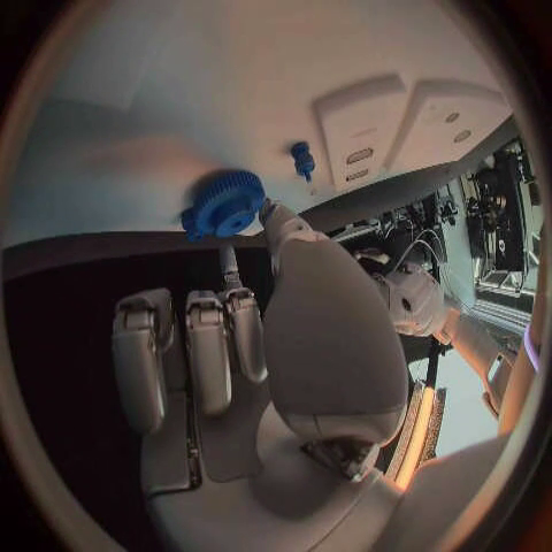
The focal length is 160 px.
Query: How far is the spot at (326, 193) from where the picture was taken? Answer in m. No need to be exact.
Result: ~0.19m
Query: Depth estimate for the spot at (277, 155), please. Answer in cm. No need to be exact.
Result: ~10cm
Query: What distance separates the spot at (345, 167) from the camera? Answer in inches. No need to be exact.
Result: ~5in
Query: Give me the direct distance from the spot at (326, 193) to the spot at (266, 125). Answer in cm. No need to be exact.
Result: ~14cm
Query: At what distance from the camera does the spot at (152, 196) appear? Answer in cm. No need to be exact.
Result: ~9cm
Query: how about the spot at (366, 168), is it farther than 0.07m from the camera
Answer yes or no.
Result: yes
